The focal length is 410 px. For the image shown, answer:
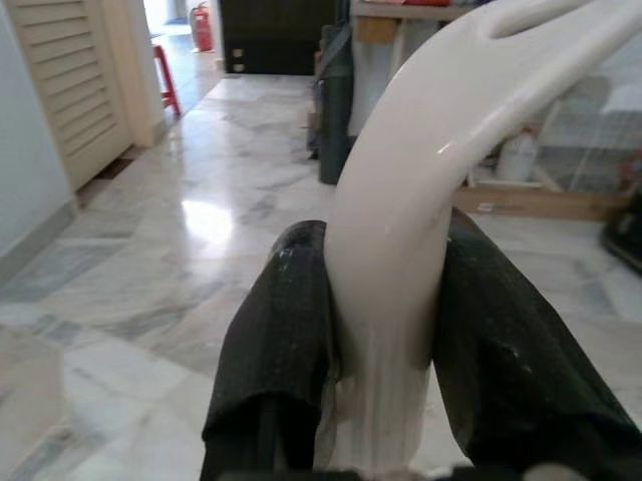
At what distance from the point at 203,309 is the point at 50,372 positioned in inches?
14.10

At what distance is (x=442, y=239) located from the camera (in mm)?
63

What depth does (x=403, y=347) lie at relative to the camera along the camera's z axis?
0.071 metres

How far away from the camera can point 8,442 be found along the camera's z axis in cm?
79.7

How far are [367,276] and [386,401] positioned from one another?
0.033 meters

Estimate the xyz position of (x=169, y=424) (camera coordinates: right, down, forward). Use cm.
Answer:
(-31.4, 40.0, 82.6)

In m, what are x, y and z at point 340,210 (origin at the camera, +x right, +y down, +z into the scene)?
(0.003, -0.003, 0.065)

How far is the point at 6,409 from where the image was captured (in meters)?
0.840

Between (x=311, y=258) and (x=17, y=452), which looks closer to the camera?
(x=311, y=258)

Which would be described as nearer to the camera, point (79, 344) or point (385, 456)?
point (385, 456)

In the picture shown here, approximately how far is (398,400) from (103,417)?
95.6 centimetres

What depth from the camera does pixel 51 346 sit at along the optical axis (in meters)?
0.954

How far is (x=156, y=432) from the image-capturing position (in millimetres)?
815

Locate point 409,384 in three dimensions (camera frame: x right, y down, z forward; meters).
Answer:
(0.018, 0.030, 0.079)

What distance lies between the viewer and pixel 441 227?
62mm

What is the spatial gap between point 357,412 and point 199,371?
0.924m

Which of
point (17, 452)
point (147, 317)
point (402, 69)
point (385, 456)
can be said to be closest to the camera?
point (402, 69)

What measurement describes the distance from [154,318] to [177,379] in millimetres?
204

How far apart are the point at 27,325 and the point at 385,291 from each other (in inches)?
48.07

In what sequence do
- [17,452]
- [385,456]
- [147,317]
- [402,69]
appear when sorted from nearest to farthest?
[402,69], [385,456], [17,452], [147,317]

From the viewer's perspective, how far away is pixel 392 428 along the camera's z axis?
0.087 m

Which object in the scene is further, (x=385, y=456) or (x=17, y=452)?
(x=17, y=452)

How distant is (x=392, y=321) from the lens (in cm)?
6.7
